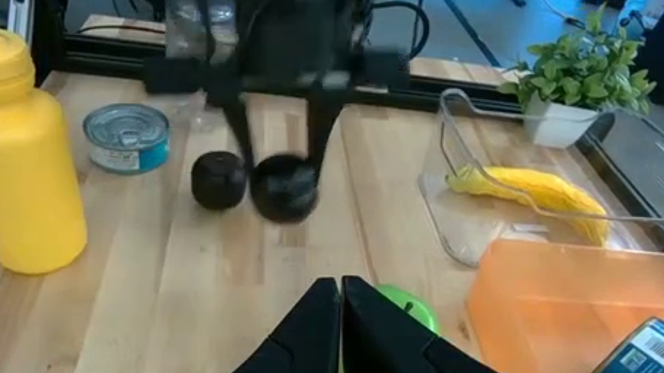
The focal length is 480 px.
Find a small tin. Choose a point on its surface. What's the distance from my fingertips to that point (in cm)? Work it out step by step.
Where the fingertips would meet: at (348, 302), depth ≈ 10.9 cm
Small tin: at (124, 126), depth ≈ 48.8 cm
Ahead = object depth - fingertip depth = 48.8 - 10.9 = 37.9 cm
Right of the fingertips ≈ -19.3 cm
Down from the fingertips ≈ -11.7 cm
Straight-line distance = sqrt(ahead^2 + right^2 + down^2) = sqrt(37.9^2 + (-19.3)^2 + (-11.7)^2) = 44.1 cm
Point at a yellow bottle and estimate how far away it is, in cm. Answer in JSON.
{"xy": [2, 136], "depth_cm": 29.5}
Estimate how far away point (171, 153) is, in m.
0.52
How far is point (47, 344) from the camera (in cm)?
33.9
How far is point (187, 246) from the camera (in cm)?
42.7
